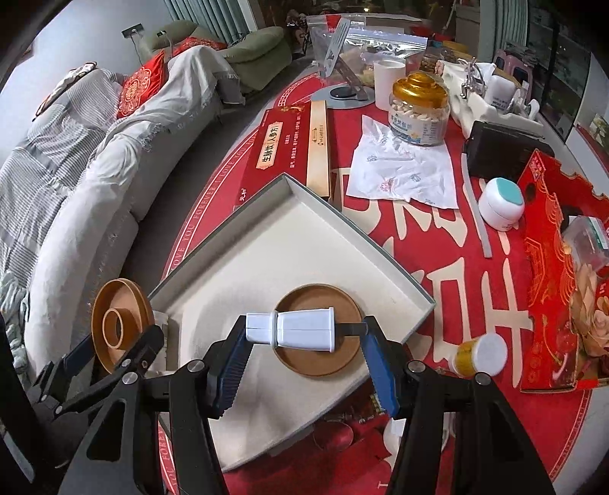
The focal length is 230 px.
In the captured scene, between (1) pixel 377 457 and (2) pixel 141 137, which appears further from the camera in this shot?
(2) pixel 141 137

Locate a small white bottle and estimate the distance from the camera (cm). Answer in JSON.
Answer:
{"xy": [293, 329], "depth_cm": 10.0}

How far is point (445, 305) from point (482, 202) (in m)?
0.14

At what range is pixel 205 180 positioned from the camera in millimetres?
1057

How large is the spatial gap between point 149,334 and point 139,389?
85mm

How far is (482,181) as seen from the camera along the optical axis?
26.6 centimetres

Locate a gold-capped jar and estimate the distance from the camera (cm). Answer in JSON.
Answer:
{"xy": [419, 110], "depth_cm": 26.3}

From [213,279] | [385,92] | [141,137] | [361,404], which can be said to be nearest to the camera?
[361,404]

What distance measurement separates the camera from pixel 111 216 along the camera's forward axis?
2.057 feet

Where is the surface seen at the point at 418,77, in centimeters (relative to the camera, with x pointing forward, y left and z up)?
(23.8, -16.5, 27.2)

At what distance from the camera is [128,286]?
0.474 ft

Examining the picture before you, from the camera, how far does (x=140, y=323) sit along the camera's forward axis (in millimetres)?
137

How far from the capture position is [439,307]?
21.0cm

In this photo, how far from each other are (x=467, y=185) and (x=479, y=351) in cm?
23.7

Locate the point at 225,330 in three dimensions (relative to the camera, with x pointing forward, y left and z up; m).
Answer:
(0.228, 0.085, -0.073)

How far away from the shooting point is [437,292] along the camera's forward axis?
0.22m

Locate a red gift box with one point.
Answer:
[560,266]

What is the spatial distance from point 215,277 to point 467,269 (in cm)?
29.0

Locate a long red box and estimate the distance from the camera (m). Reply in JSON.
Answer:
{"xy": [282, 144], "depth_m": 0.337}

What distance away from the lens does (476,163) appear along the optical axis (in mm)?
240

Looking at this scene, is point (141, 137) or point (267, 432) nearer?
point (267, 432)

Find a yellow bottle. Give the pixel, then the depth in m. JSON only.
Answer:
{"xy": [478, 356], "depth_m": 0.130}

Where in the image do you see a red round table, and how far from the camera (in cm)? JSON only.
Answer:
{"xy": [476, 266], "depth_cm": 21.9}
